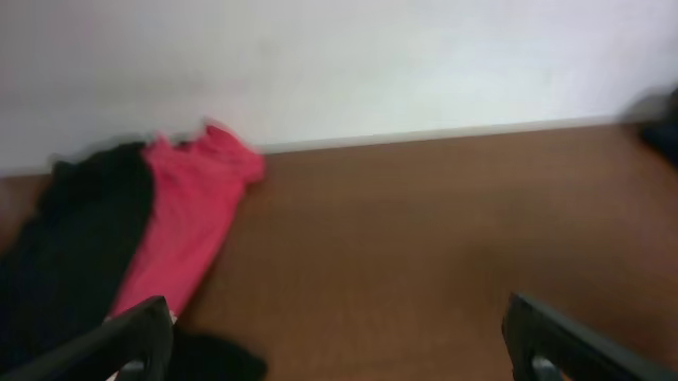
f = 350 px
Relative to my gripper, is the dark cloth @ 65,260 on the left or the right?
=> left
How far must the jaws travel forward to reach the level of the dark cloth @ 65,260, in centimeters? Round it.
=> 24
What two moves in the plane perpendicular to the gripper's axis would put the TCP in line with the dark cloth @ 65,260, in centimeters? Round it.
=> 32 to the left, 17 down
